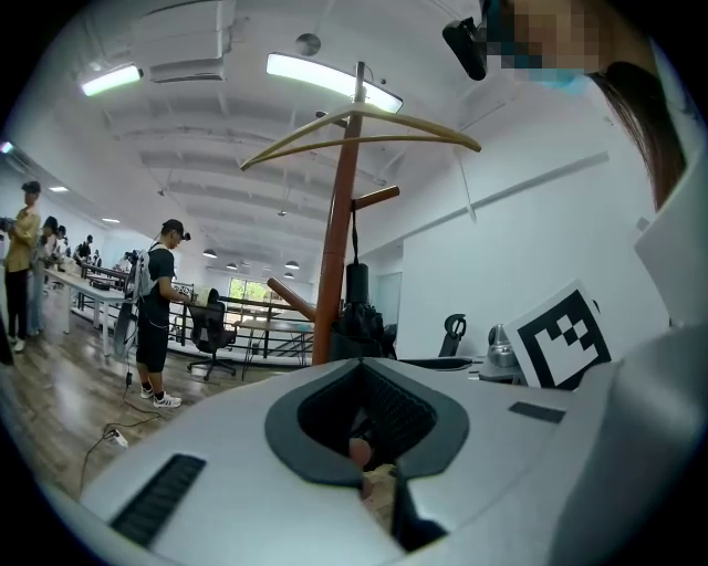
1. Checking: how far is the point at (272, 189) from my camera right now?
3.19 m
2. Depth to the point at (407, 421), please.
0.06 m
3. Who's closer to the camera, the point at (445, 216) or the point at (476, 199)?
the point at (476, 199)
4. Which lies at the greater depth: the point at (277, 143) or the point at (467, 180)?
the point at (467, 180)
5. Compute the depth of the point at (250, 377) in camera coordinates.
1.88 m
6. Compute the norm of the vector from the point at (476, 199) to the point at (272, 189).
3.72 m
